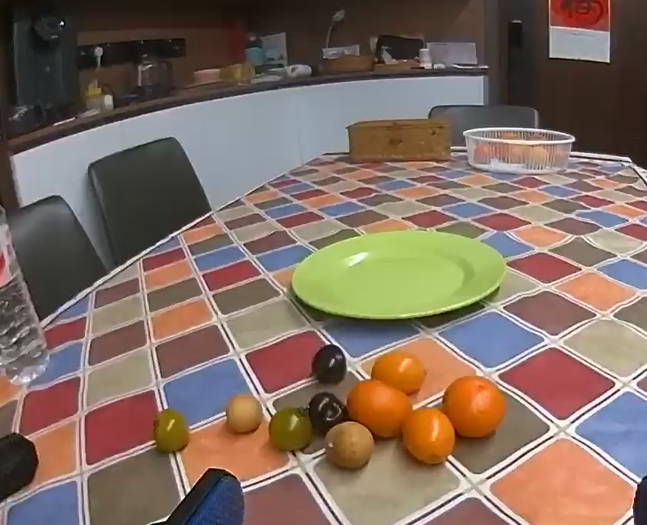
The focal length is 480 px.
<question>Where in the image can you see a white basket?</question>
<answer><517, 148></answer>
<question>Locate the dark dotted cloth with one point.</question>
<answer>no dark dotted cloth in view</answer>
<question>Locate an empty green plate with one point.</question>
<answer><398, 274></answer>
<question>So how much further back is the spot at <316, 36> than the spot at <617, 211>, then, in cm? Spell it out.</question>
<answer>one hundred seventy-five centimetres</answer>
